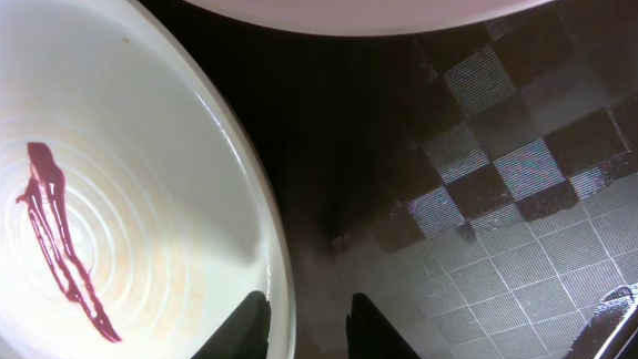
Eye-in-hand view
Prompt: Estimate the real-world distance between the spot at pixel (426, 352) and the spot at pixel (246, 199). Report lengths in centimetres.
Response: 7.7

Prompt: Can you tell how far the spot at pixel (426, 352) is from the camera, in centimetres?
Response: 11.8

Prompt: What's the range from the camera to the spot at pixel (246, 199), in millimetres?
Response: 102

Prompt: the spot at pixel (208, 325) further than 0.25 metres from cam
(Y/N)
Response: N

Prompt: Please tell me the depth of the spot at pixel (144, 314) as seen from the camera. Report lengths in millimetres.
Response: 122

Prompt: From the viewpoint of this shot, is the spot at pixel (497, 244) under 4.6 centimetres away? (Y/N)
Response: N

